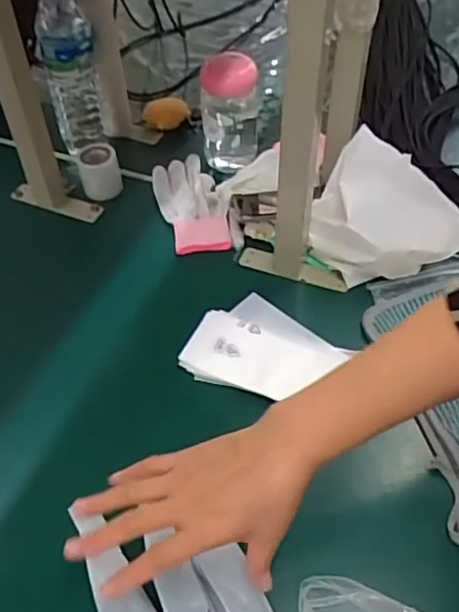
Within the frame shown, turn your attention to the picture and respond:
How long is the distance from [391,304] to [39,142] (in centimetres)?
45.8

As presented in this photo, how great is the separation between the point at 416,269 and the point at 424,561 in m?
0.327

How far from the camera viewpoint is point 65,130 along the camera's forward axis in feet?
2.850

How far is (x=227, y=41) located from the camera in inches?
45.87

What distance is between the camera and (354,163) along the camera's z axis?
667 mm

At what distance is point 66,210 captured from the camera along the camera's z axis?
81.1 centimetres

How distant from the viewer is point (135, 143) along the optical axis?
2.993 ft

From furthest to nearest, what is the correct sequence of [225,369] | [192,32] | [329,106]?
[192,32] > [329,106] > [225,369]

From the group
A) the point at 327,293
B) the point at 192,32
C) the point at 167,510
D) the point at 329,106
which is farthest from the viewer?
the point at 192,32

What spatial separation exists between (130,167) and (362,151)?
347 millimetres

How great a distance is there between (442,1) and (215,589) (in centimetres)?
118.4

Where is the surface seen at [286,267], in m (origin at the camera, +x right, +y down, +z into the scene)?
(0.066, -0.043, 0.721)

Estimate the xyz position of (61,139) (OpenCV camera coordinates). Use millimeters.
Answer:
(-234, -228, 877)

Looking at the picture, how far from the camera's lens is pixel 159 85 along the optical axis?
106.1cm

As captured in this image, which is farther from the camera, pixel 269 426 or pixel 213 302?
pixel 213 302

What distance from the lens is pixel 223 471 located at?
16.08 inches

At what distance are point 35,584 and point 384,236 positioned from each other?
0.487 meters

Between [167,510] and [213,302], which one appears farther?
[213,302]

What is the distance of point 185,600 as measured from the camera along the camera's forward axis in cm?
44.3

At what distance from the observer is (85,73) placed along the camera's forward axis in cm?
81.8

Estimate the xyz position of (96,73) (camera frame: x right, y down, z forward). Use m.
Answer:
(-0.176, -0.302, 0.840)

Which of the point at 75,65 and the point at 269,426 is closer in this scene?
the point at 269,426

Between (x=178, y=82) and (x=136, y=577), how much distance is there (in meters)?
0.852
